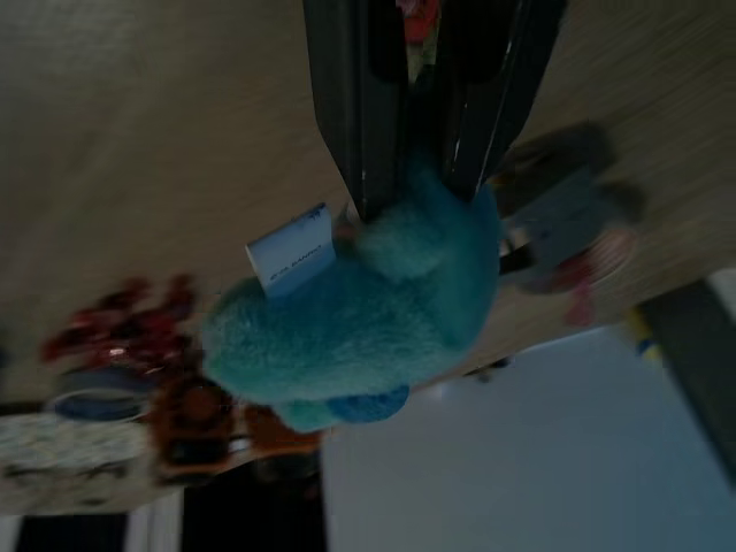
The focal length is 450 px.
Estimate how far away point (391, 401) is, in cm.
10.8
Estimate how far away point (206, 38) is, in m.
0.168
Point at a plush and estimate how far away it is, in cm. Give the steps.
Location: (330, 353)
Opposite edges: (246, 399), (497, 216)
Size in pixels = sqrt((497 - 246)**2 + (399 - 216)**2) = 311 px
Actual size ~ 6.8 cm
Depth = focal length * actual size / size in pixels = 450 * 6.8 / 311 = 9.8 cm
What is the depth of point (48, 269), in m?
0.271
